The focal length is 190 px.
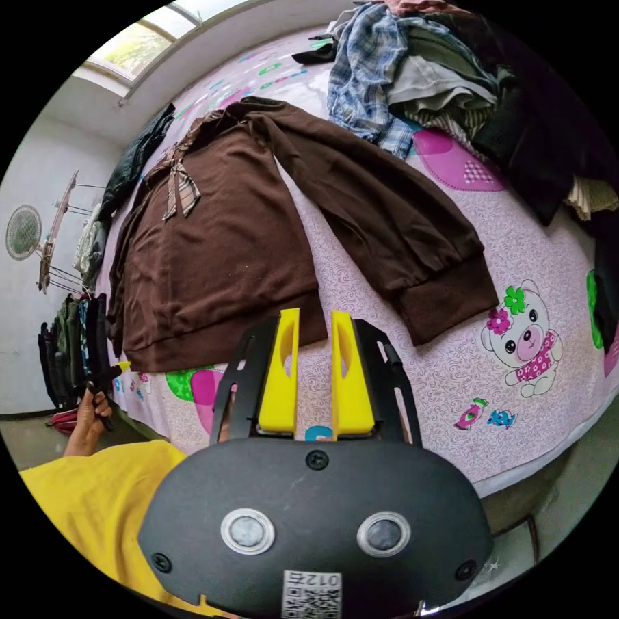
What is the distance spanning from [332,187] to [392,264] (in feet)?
0.46

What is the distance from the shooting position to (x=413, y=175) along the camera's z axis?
183mm

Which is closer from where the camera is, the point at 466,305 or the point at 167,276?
the point at 466,305

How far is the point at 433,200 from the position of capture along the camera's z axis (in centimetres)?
17.9

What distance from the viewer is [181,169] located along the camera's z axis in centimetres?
38.2

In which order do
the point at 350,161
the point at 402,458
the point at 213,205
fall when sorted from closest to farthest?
the point at 402,458, the point at 350,161, the point at 213,205

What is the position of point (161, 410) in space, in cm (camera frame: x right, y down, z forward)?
(-34.7, 23.3, 33.3)

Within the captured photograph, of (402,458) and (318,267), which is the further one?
(318,267)

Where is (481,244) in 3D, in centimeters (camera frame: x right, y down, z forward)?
(19.6, -7.5, 15.8)

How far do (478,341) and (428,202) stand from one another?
17.8cm

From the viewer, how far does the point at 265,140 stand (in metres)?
0.28

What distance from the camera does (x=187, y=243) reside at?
1.084 feet

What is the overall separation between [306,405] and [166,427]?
0.38m

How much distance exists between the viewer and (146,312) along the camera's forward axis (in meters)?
0.38

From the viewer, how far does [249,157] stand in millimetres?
290

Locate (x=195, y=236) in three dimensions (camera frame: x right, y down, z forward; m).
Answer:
(-0.224, -0.142, 0.324)

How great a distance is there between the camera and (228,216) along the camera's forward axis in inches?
11.72

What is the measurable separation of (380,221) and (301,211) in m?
0.12

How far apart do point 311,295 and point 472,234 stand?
0.21m

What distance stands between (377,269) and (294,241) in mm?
118

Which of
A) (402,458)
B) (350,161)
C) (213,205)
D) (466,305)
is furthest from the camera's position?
(213,205)

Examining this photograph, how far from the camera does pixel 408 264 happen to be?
0.657ft

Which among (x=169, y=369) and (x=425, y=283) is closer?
(x=425, y=283)
